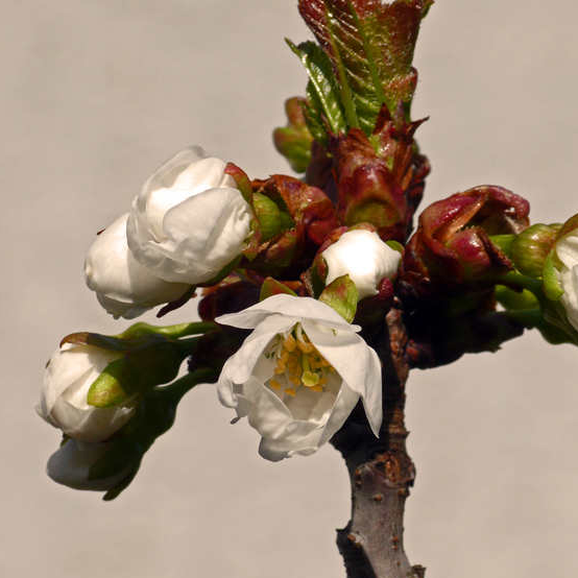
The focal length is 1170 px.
depth offset the young leaf @ (320, 83) relative to the spot at (141, 227) ... 2.6 cm
spatial distance the reddish bud scale @ (379, 174) to the blossom cluster @ (340, 290) ... 2.0 cm
the white flower @ (297, 375) z-depth ... 11.8 cm
